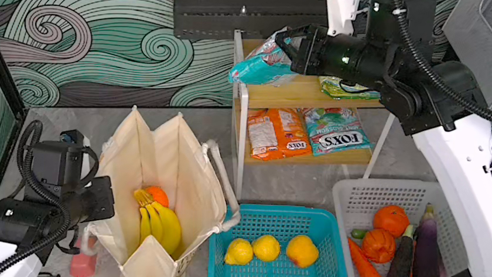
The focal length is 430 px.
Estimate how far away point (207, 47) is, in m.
1.113
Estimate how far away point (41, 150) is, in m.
0.554
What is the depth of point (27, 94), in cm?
123.5
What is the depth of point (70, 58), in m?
1.144
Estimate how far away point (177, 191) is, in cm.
104.0
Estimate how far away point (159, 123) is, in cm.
80.0
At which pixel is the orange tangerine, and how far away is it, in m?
(157, 193), 0.982 m
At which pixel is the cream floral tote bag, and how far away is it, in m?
(171, 188), 1.043 m
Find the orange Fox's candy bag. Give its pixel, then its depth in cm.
(273, 134), 93.3 cm
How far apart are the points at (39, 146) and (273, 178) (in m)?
0.668
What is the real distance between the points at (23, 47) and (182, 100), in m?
0.454
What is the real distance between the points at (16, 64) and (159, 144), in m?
0.572
